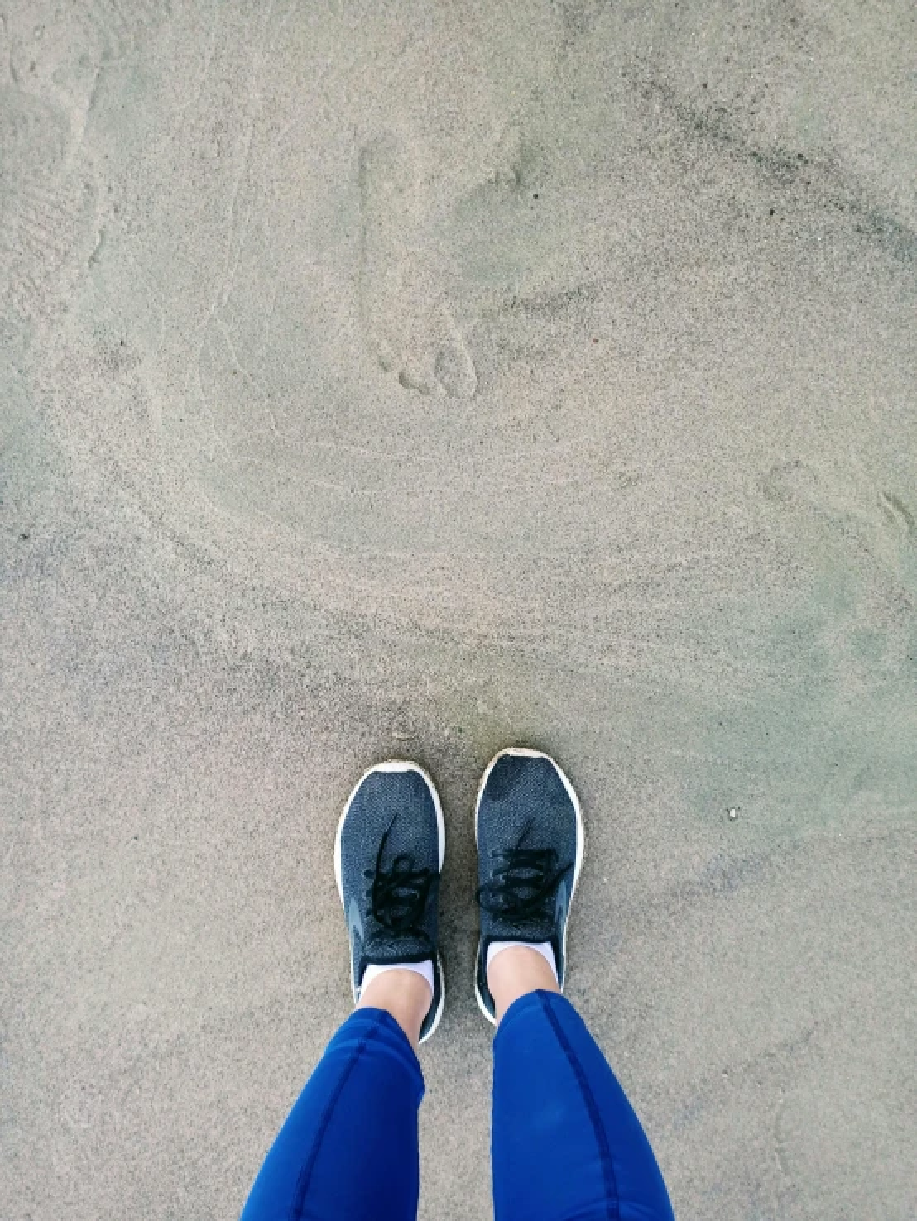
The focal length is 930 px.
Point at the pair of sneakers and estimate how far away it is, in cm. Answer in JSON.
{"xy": [417, 852], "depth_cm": 89.9}
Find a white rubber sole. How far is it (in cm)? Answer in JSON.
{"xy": [441, 859], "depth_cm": 90.9}
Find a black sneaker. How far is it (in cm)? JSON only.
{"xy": [391, 872], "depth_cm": 88.5}
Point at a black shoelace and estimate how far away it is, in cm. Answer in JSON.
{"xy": [399, 892], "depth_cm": 88.6}
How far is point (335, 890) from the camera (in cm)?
90.1
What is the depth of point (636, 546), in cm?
86.5
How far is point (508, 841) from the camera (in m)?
0.89
